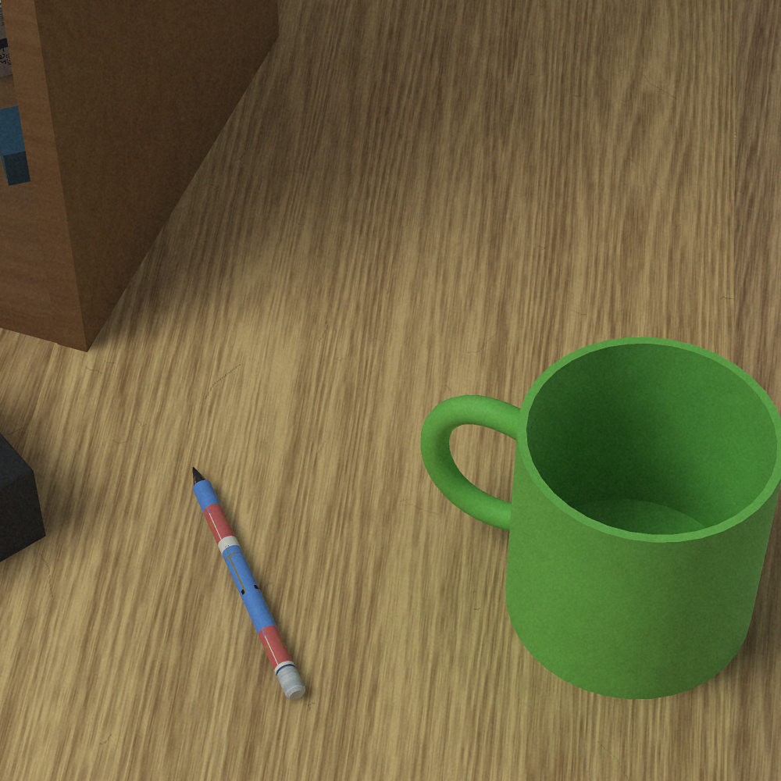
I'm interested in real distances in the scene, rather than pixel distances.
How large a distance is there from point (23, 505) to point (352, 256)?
0.610ft

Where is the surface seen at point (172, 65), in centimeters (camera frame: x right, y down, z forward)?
(-8.5, -12.7, 84.5)

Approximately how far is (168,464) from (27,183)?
153 millimetres

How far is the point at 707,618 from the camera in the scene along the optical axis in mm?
705

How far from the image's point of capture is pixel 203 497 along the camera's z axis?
0.781m

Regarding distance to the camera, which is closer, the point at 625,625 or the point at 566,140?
the point at 625,625

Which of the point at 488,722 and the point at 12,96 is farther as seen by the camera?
the point at 12,96

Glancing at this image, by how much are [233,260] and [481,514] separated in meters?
0.176

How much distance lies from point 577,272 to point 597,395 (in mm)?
137

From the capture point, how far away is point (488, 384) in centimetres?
82.6

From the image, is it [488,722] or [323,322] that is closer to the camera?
[488,722]

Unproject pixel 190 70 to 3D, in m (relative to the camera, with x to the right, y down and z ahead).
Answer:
(-0.080, -0.128, 0.866)

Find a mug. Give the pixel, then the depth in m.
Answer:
(635, 472), 0.772 m

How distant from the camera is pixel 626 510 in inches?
30.73

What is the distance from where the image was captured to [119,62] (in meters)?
0.792

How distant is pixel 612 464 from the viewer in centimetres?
76.9

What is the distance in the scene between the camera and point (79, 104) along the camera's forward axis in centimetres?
76.6

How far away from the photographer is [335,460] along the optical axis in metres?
0.801
